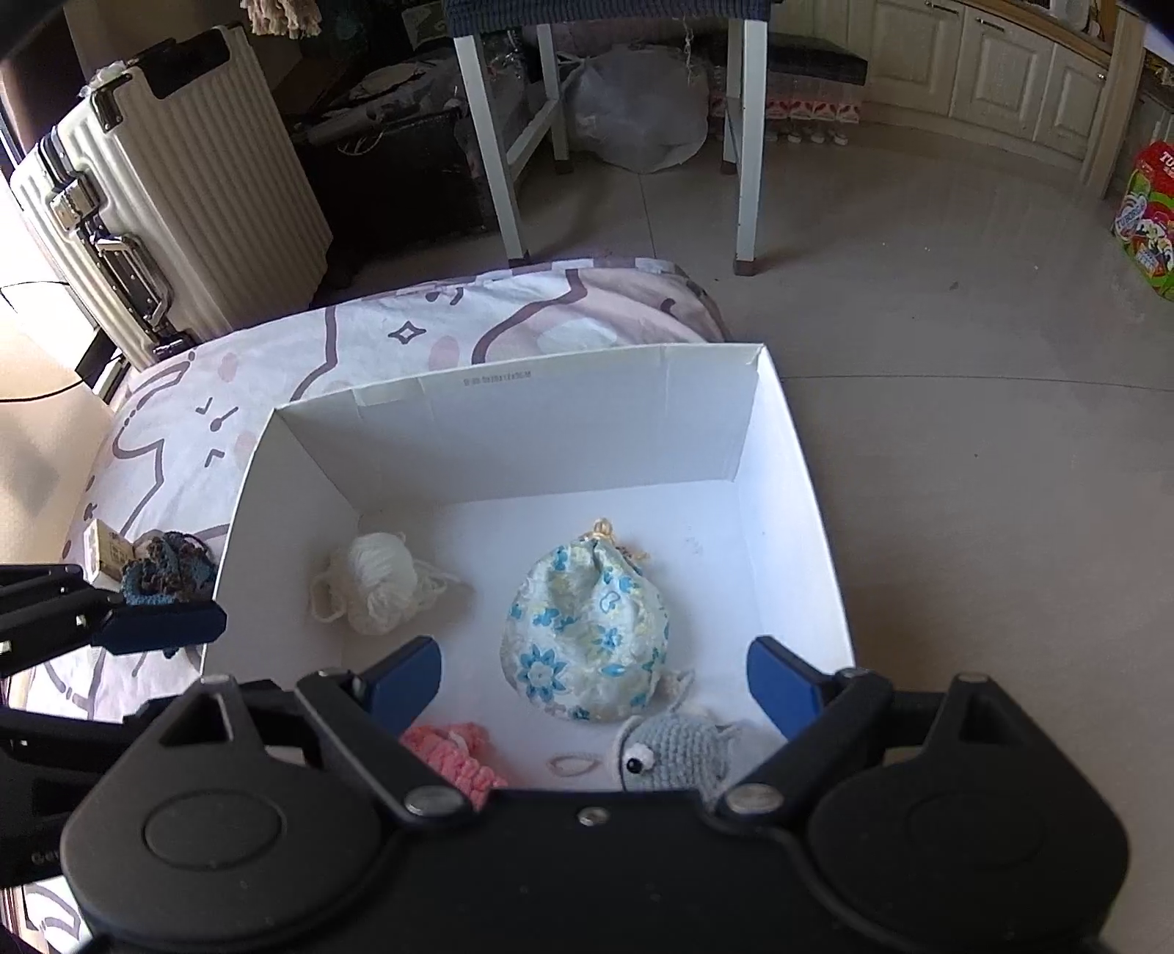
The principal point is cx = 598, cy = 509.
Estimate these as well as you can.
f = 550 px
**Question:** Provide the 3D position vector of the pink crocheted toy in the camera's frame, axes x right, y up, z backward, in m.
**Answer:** [-0.074, -0.116, -0.236]

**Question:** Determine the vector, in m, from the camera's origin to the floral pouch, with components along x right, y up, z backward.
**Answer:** [-0.008, -0.069, -0.271]

